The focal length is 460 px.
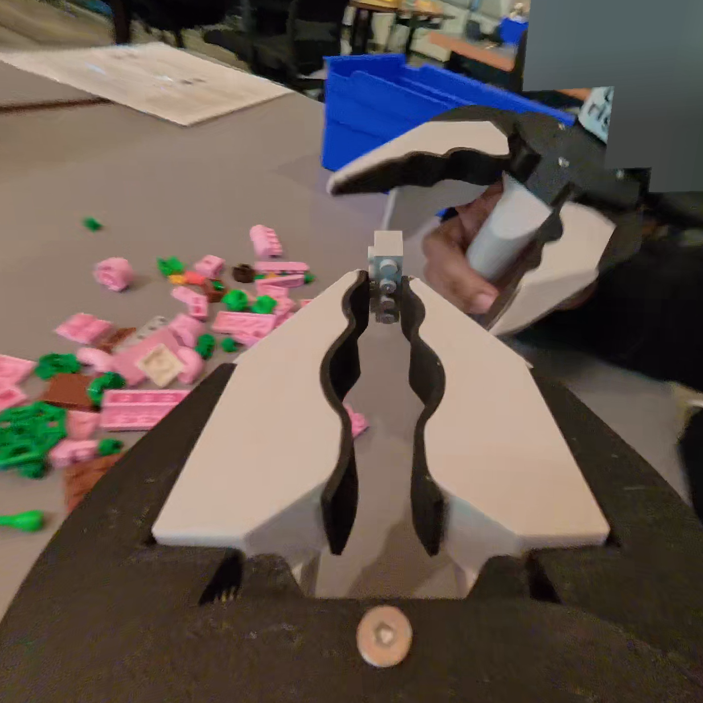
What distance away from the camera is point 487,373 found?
92mm

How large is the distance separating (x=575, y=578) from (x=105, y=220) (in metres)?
0.344

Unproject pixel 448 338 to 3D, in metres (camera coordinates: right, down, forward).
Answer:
(0.023, -0.003, 0.102)

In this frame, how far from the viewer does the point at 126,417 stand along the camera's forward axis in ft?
0.670

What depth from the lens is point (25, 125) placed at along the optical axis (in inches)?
15.73

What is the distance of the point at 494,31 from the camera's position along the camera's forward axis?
2021 mm

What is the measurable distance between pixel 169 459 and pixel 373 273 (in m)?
0.075

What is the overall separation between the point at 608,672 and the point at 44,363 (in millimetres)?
236

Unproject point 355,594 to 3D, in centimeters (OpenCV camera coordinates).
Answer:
(0.3, 8.8, 17.5)

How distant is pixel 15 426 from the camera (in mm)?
186

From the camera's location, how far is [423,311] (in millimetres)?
113

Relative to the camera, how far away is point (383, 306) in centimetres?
13.9

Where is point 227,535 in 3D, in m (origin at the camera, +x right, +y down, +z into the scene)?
(-0.017, 0.025, 0.068)

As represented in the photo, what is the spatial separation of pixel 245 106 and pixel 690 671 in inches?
25.57

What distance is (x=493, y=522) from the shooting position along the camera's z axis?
6.6 centimetres

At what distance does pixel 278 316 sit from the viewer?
27.2 centimetres
